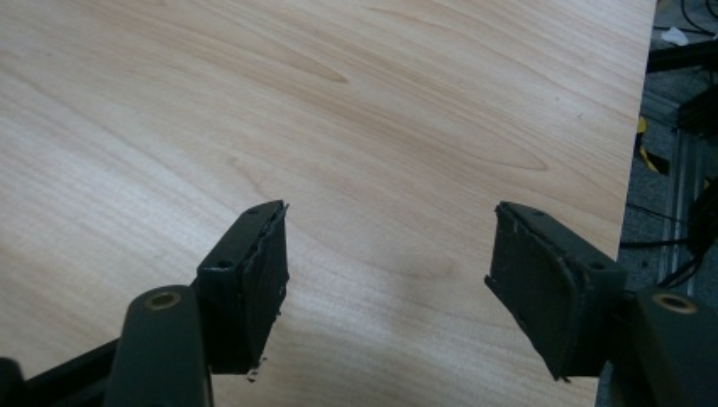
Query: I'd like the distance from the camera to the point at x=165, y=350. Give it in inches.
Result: 2.2 in
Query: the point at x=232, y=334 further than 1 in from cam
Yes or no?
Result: yes
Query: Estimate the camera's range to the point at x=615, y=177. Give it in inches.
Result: 6.7 in
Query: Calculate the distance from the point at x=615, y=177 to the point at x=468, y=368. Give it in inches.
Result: 4.5 in
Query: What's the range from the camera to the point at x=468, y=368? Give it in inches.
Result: 5.1 in
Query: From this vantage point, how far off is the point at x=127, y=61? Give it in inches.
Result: 6.2 in
